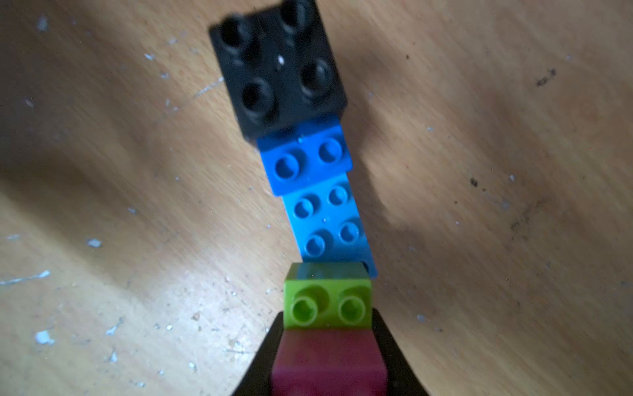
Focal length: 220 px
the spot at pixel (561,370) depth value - 0.13 m
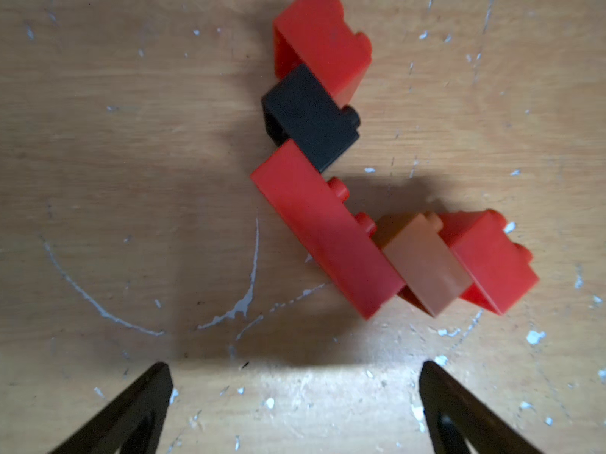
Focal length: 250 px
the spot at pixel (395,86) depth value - 0.12 m
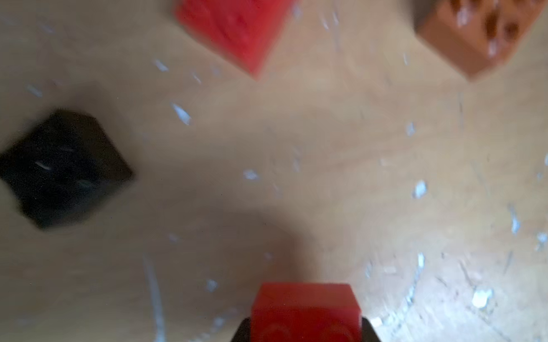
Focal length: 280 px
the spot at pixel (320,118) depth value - 0.12 m
